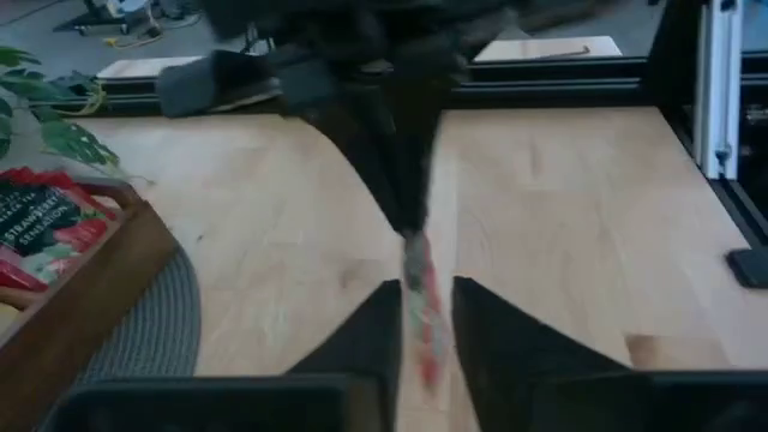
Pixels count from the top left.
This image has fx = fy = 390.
Input: Tell me which way, left or right, the TCP should go for the red tea packet.
Output: left
Input: Advance the TCP 7.7 cm along its approach direction: would it remain short of the red tea packet? Answer yes or no.
Output: Yes
